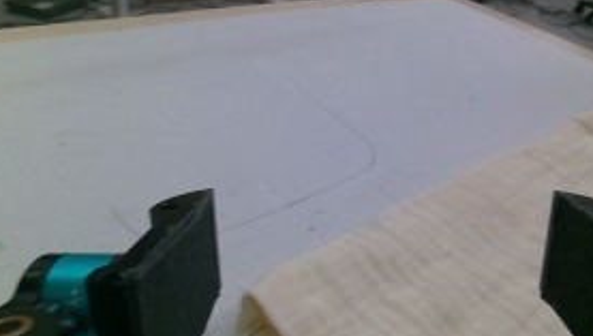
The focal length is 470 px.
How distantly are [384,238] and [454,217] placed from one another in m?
0.04

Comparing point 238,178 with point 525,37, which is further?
point 525,37

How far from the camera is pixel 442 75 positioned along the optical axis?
37.5 cm

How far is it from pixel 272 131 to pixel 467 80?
0.19m

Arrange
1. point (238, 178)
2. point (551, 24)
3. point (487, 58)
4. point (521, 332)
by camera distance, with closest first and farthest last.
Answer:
point (521, 332)
point (238, 178)
point (487, 58)
point (551, 24)

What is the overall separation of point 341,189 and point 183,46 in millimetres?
192

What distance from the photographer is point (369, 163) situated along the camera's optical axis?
10.29 inches

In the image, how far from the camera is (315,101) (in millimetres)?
313

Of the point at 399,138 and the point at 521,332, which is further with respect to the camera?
the point at 399,138

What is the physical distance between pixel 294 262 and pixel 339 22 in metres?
0.31

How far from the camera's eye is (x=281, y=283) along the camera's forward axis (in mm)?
184

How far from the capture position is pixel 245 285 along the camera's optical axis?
0.18 metres

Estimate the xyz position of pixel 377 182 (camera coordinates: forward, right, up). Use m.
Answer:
(0.247, 0.044, -0.008)

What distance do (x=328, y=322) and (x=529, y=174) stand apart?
0.556 ft

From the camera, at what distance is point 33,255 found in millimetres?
186

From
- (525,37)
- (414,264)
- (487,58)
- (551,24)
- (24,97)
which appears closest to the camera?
(414,264)

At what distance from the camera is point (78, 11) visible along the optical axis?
2037 millimetres

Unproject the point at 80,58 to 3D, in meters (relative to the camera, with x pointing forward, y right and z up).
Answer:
(0.325, -0.142, 0.072)

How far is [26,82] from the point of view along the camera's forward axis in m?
0.29

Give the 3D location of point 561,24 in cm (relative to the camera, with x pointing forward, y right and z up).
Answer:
(284.2, 167.4, 90.7)

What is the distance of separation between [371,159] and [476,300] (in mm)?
104

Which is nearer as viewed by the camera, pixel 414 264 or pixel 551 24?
pixel 414 264

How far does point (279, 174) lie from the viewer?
0.24 metres
